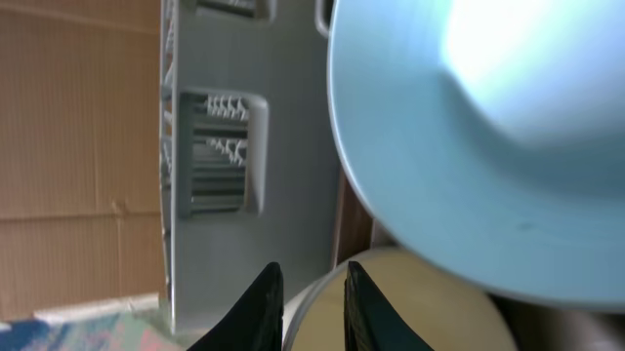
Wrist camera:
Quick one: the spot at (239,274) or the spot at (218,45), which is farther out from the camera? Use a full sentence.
When the spot at (218,45) and the spot at (239,274) are compared by camera distance, the farther is the spot at (239,274).
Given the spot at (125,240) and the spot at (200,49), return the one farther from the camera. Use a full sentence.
Seen from the camera, of the spot at (125,240) and the spot at (200,49) the further one is the spot at (125,240).
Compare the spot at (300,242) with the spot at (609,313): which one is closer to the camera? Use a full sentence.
When the spot at (300,242) and the spot at (609,313) are compared by distance to the camera, the closer is the spot at (609,313).
